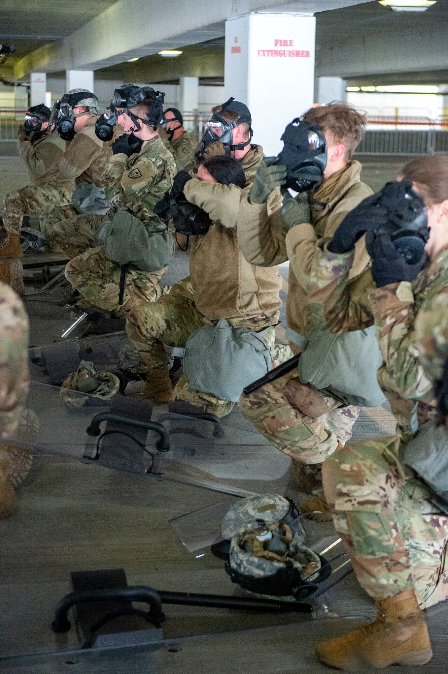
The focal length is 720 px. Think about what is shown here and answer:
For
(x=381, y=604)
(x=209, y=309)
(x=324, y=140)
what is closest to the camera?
(x=381, y=604)

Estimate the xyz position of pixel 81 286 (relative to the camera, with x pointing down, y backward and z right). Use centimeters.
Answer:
(-38, -538, -107)

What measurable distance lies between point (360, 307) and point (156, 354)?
1.84m

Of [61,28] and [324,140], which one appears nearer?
[324,140]

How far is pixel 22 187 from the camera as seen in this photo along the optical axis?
45.8 ft

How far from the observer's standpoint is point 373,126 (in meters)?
30.2

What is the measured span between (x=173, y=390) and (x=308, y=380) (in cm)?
154

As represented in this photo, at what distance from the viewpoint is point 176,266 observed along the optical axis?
26.5 feet

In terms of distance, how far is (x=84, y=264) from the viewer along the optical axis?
5.35 m

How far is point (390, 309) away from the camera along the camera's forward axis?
2.02 m

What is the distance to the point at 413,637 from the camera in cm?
207

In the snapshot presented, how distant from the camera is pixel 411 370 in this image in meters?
1.97

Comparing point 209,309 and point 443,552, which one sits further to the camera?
point 209,309

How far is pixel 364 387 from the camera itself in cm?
275

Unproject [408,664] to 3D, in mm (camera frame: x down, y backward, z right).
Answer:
(947, -2086, 534)

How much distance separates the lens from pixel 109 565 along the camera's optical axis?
2.51 m

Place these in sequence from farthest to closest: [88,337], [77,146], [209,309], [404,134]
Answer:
[404,134], [77,146], [88,337], [209,309]

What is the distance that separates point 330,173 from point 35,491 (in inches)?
68.5

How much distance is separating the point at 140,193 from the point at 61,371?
1.28 metres

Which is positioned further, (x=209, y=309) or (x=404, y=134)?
(x=404, y=134)

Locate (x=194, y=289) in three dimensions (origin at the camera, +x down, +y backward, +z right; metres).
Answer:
(-0.25, -3.82, -0.16)

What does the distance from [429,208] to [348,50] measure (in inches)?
850

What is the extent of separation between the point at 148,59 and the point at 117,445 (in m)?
26.9
